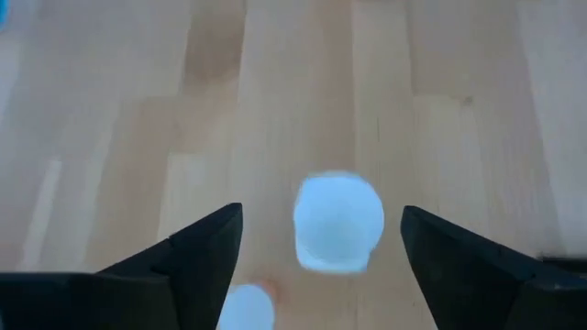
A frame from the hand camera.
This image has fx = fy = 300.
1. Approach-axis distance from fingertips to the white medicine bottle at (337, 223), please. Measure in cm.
1.5 centimeters
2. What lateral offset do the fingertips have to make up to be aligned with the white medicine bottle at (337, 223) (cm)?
Right: 0.8 centimeters
